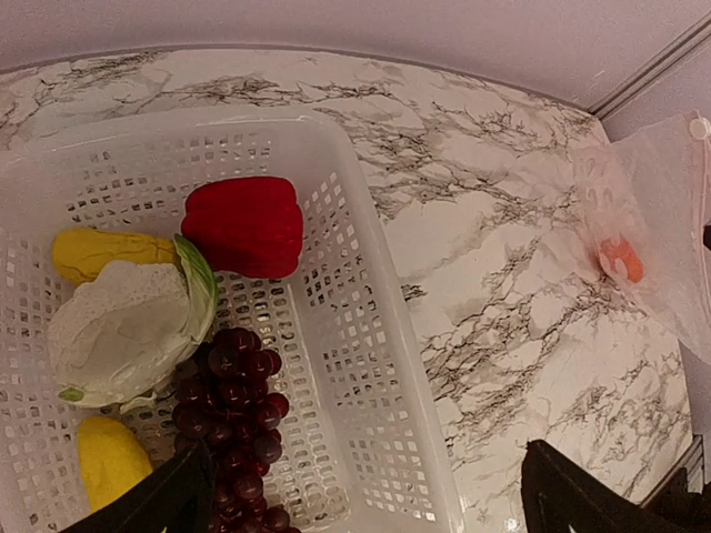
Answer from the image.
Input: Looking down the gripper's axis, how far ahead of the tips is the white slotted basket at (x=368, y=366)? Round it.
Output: Roughly 5 in
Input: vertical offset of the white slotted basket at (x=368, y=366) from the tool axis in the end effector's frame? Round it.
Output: Down: 3 in
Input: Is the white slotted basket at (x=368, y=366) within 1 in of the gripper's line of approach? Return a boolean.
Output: False
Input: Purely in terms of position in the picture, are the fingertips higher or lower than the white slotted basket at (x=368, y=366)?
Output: Lower
